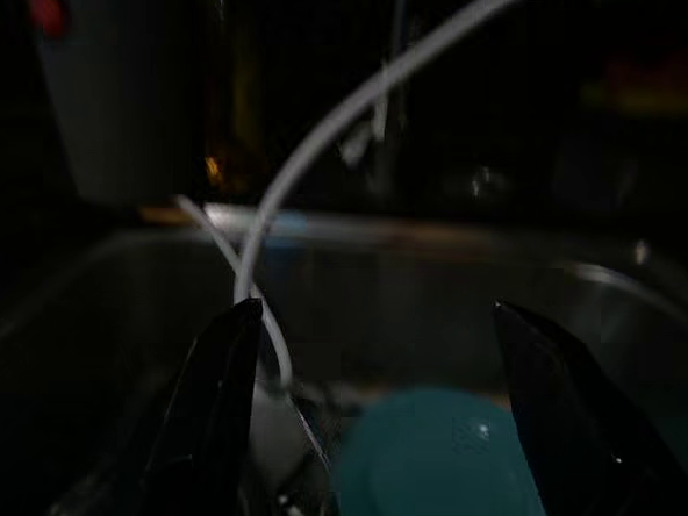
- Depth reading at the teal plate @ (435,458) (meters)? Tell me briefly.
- I'd say 0.437 m.
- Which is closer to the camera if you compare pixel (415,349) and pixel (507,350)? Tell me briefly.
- Pixel (507,350) is closer.
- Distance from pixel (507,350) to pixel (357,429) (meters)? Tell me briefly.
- About 0.389 m apart.
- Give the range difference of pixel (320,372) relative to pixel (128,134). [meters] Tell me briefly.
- The gap is 0.108 m.
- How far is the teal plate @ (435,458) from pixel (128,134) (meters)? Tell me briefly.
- The distance is about 0.391 m.
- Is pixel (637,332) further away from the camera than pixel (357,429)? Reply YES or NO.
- NO
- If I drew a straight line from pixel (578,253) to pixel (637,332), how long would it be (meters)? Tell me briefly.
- roughly 0.082 m
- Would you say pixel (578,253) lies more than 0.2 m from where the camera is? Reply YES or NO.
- YES
